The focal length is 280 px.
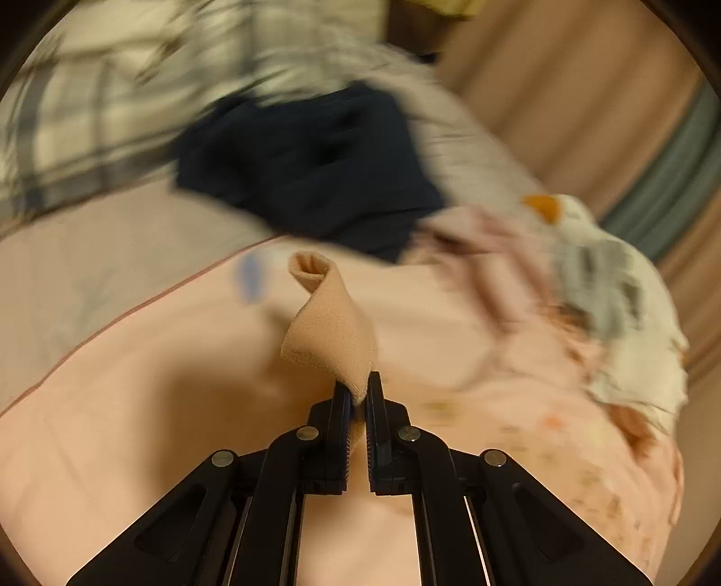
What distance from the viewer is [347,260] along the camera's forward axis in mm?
255

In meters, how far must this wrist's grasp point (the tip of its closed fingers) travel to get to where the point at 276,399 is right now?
0.071

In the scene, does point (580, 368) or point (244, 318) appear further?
point (580, 368)

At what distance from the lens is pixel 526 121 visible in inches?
32.39

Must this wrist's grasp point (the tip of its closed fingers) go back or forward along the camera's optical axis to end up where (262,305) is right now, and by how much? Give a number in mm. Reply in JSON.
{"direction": "forward", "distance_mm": 73}

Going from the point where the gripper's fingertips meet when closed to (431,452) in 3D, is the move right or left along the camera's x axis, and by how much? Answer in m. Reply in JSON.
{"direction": "right", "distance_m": 0.021}

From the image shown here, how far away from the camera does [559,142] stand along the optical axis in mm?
782

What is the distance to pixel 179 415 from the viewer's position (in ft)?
0.442

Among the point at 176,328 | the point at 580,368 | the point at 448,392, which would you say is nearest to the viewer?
the point at 176,328

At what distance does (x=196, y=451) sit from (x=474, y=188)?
55.0 centimetres

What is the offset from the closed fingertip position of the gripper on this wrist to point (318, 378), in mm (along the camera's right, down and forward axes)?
(-29, 14, 60)

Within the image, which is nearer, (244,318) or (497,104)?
(244,318)

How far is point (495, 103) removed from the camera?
33.62 inches

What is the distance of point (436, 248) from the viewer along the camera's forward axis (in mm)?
335

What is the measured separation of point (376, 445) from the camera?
77 millimetres

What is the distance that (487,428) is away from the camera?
0.226 m

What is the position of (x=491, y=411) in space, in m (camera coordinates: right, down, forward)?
(0.130, 0.100, 0.238)

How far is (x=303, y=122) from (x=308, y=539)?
30.5 cm

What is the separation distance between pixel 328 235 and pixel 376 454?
0.199 metres

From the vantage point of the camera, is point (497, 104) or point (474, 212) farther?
point (497, 104)

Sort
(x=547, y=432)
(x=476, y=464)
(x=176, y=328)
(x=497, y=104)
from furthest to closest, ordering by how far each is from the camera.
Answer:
1. (x=497, y=104)
2. (x=547, y=432)
3. (x=176, y=328)
4. (x=476, y=464)

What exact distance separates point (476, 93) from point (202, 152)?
122.8 cm

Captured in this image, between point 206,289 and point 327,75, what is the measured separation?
0.380m

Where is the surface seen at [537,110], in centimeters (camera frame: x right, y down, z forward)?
(75.7, -84.4, 76.4)

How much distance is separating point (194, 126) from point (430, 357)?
33.3 cm

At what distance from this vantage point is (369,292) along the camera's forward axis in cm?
25.0

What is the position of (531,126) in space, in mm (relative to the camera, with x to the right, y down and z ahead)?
(734, -780, 826)
